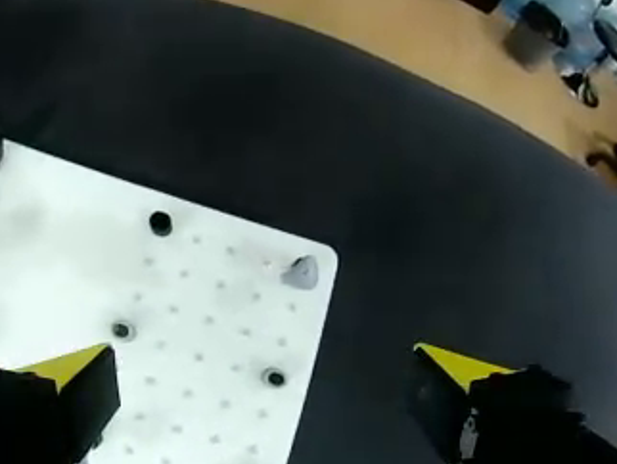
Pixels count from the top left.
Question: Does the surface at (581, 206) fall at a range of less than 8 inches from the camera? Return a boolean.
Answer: False

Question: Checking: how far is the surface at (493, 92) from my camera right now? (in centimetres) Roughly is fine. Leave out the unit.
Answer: 147

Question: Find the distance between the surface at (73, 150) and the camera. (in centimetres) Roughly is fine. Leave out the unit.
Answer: 21

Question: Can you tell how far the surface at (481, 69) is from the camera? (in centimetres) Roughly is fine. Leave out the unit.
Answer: 151

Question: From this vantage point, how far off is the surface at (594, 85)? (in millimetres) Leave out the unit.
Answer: 1822

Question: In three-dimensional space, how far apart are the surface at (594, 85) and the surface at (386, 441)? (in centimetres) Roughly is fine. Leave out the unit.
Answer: 249

